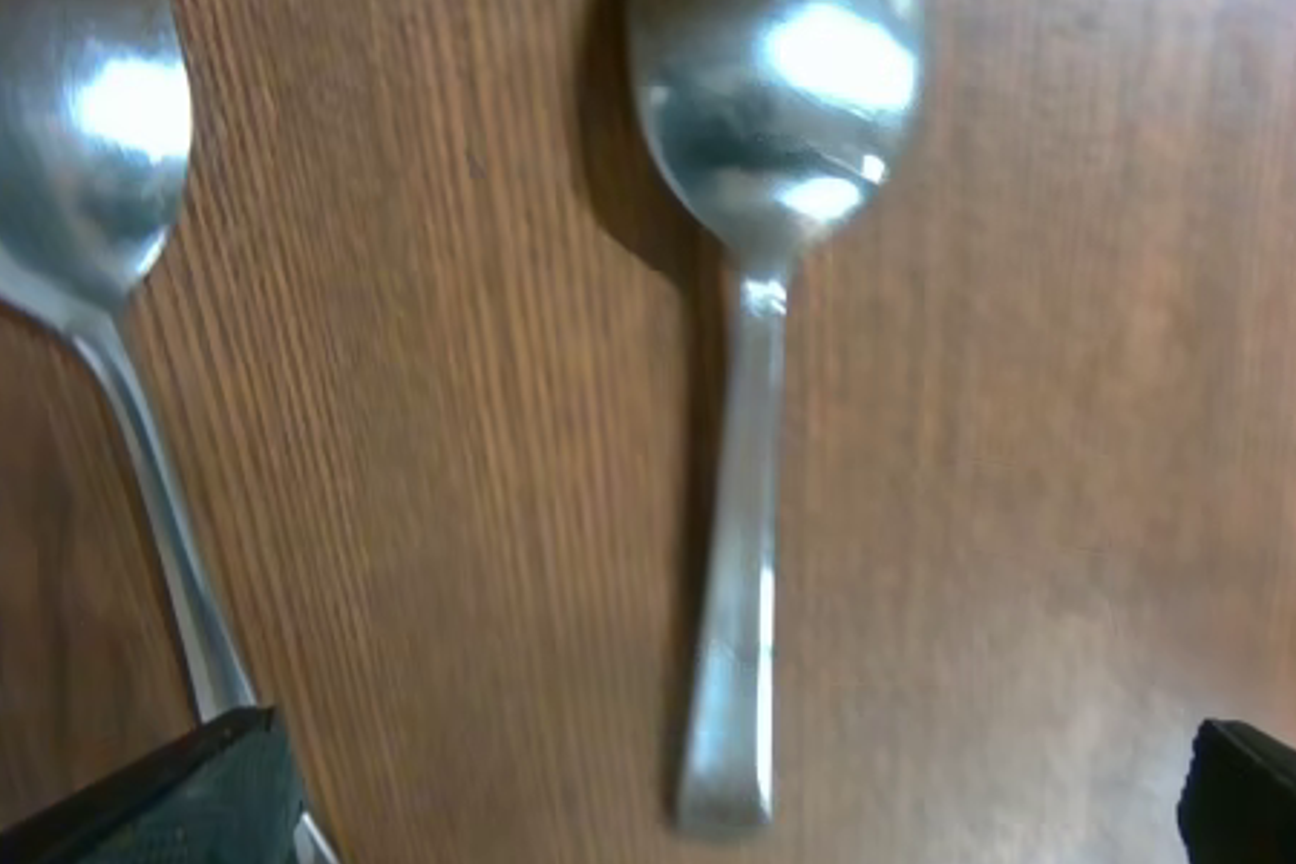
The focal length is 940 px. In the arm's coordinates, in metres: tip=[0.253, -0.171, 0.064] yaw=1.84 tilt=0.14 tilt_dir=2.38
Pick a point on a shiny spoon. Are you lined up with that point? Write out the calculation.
Shiny spoon: at (776, 7)
Going straight down, the gripper lands at: (683, 465)
Error right in the image ≈ 0.013 m
Error up in the image ≈ 0.074 m
Image right, in the arm's axes = (cos(yaw), sin(yaw)) = (cos(1.84), sin(1.84)) = (-0.266, 0.964)
Image up, in the arm's axes = (-sin(yaw), cos(yaw)) = (-0.964, -0.266)
Move = error right · image right + error up · image up = 0.013 · (-0.266, 0.964) + 0.074 · (-0.964, -0.266) = (-0.075, -0.007) m
New position = tip + move = (0.253, -0.171) + (-0.075, -0.007) = (0.178, -0.178) m
Length of the move = √((-0.075)² + (-0.007)²) = 0.075 m
Lined up (within 0.02 m)? 0.075 ≥ 0.02, so no
